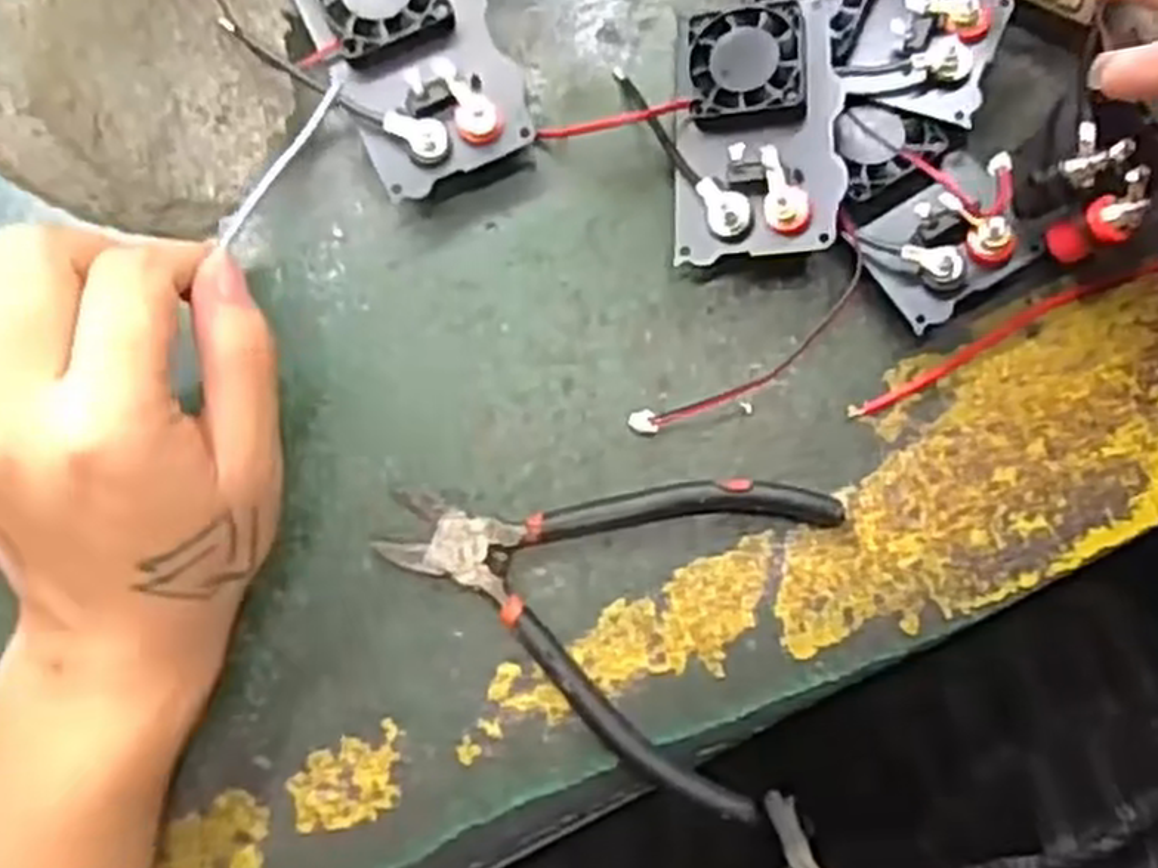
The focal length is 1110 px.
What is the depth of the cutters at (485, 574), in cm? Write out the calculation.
Opposite edges: (411, 510), (846, 510)
Actual size ~ 14.3 cm
Size in the image = 846 - 411 = 435 px
Depth = focal length * actual size / size in the image = 1110 * 14.3 / 435 = 36.5 cm
